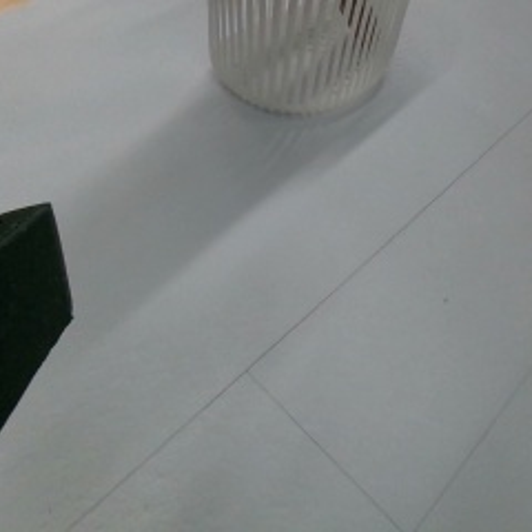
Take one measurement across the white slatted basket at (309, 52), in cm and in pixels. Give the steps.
Actual size ≈ 11.1 cm
Edge pixels: (211, 57), (391, 57)
Apparent size = 391 - 211 = 180 px
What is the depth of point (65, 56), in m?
0.315
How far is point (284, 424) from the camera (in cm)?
20.5
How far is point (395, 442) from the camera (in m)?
0.205
